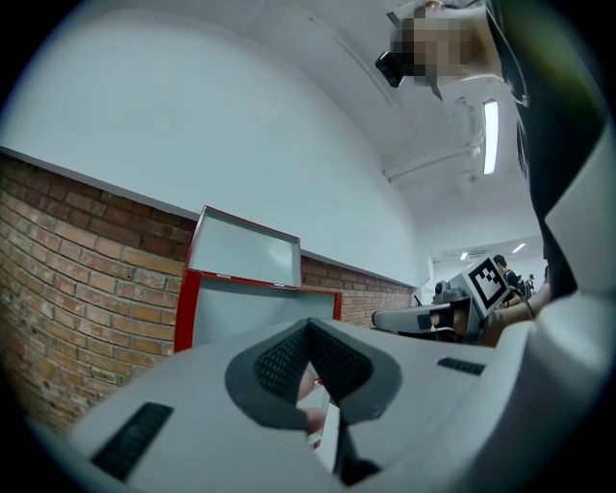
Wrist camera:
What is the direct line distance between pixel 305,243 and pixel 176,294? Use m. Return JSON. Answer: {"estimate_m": 0.541}
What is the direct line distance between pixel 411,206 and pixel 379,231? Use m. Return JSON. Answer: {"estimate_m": 2.296}
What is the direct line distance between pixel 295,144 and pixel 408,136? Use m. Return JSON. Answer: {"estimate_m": 1.810}
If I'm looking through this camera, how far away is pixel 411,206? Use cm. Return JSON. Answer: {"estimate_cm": 272.4}
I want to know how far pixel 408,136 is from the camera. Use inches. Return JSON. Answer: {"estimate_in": 55.6}
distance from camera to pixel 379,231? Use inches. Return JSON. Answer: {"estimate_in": 49.1}
